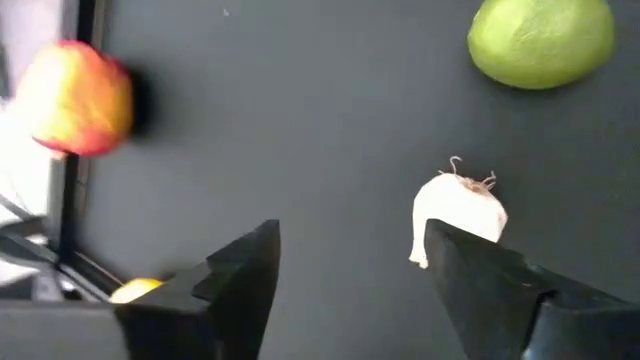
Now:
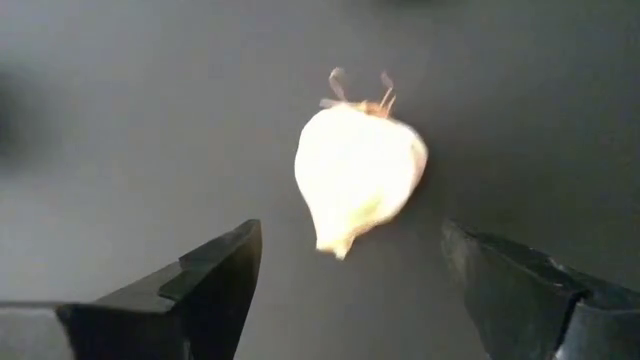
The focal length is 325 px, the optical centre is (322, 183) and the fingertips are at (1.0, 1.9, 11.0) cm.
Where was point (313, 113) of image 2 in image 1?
[431, 178]
